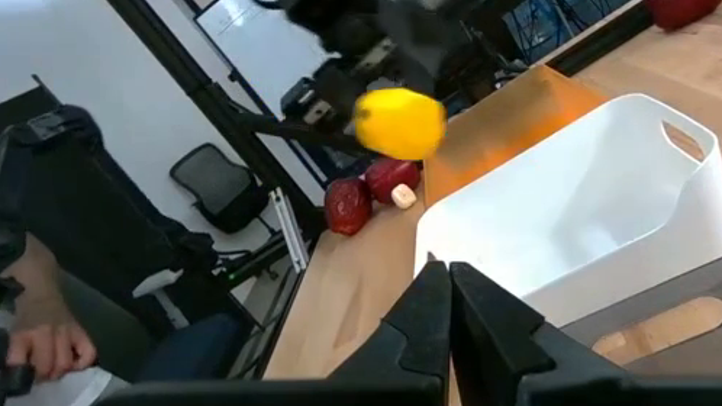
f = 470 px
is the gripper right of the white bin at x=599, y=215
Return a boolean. False
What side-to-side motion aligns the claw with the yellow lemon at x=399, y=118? Should be 2.0 centimetres left.
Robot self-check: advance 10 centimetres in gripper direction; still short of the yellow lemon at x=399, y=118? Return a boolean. True
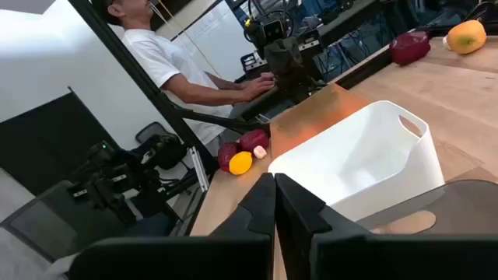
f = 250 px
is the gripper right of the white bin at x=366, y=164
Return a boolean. False
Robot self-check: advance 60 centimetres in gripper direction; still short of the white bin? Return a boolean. False
